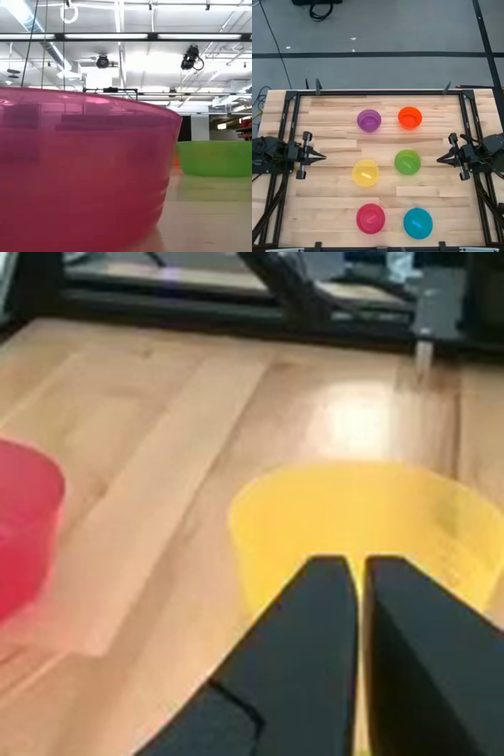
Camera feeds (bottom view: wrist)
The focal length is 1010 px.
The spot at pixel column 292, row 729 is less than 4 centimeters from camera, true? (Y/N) N
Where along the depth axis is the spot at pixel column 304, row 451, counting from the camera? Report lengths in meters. 0.592
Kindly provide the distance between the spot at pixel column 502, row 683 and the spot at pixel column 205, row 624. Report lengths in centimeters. 35.8
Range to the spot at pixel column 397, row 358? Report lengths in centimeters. 74.8
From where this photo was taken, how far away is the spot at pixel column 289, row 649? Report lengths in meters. 0.082
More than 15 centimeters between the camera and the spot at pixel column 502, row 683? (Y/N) N
